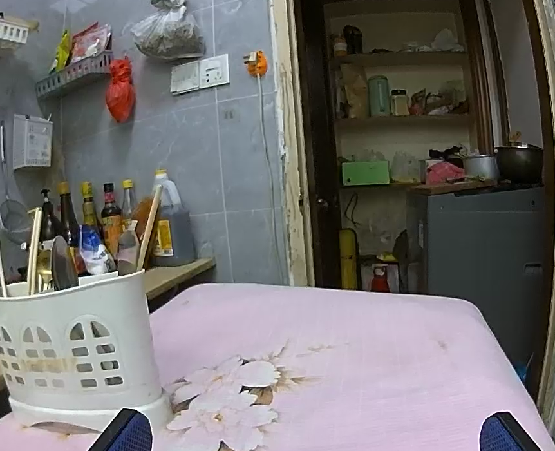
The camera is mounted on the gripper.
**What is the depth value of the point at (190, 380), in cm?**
37.1cm

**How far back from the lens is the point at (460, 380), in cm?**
30.6cm

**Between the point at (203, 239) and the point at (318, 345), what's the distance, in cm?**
70.3cm

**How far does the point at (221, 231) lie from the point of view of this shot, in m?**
1.057m

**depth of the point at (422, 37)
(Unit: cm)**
204.2cm

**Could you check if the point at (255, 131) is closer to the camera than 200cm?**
yes

